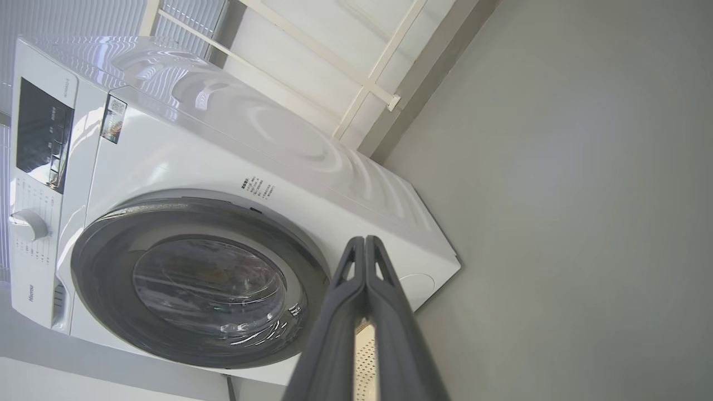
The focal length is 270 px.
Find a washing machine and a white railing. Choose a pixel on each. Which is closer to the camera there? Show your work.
Washing machine: pixel (191, 202), depth: about 39.6 cm
White railing: pixel (367, 79), depth: about 105.8 cm
Depths: 39.6 < 105.8
Answer: washing machine
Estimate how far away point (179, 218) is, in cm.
40.5
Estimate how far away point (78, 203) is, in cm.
40.8
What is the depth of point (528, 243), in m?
0.491
